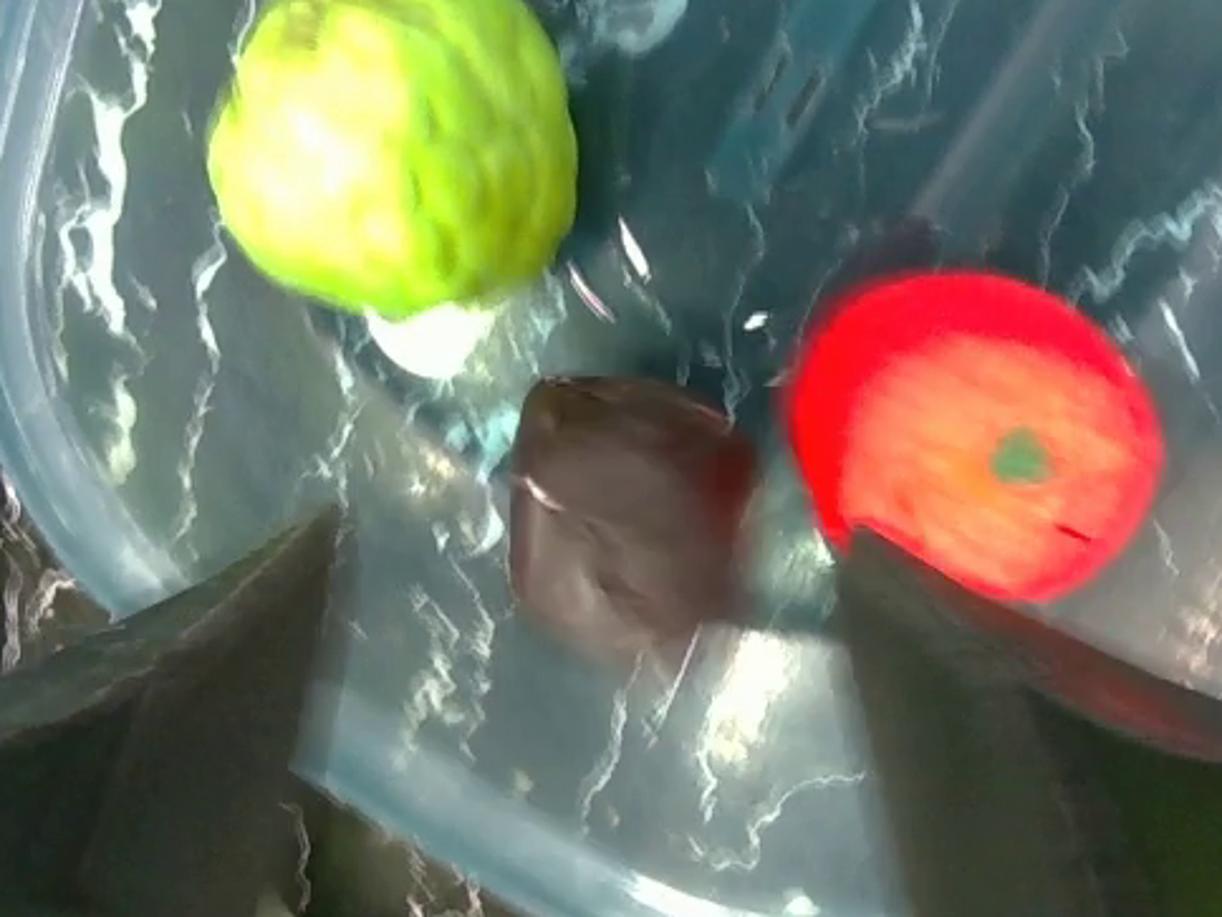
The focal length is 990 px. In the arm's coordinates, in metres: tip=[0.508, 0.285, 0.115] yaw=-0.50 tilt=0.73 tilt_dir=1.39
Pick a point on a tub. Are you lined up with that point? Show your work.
Tub: at (607, 903)
Where the gripper would land if it went straight down: (631, 479)
Gap right in the image ≈ -0.024 m
Gap up in the image ≈ -0.146 m
Image right, in the arm's axes = (cos(yaw), sin(yaw)) = (cos(-0.50), sin(-0.50)) = (0.878, -0.479)
Image up, in the arm's axes = (-sin(yaw), cos(yaw)) = (0.479, 0.878)
Move = gap right · image right + gap up · image up = -0.024 · (0.878, -0.479) + (-0.146) · (0.479, 0.878) = (-0.091, -0.117) m
Goal = tip + move = (0.508, 0.285) + (-0.091, -0.117) = (0.417, 0.168) m
Distance to move = √((-0.091)² + (-0.117)²) = 0.148 m
Lined up (within 0.02 m)? 0.148 ≥ 0.02, so no
